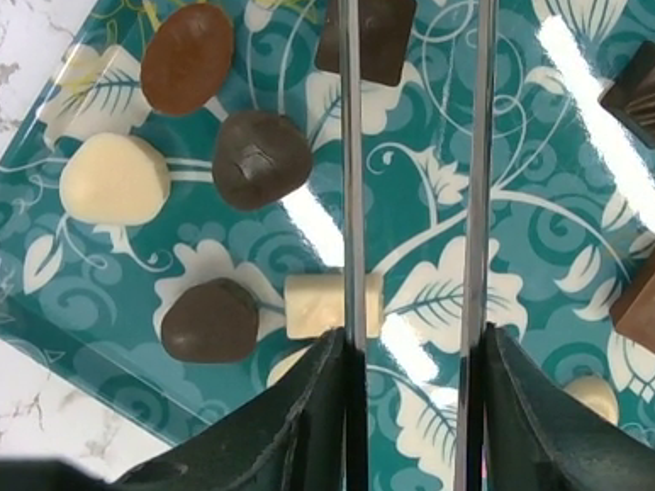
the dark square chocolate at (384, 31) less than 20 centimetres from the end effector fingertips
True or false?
True.
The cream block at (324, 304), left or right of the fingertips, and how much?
Left by 3 centimetres.
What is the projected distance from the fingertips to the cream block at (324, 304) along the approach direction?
6 centimetres.
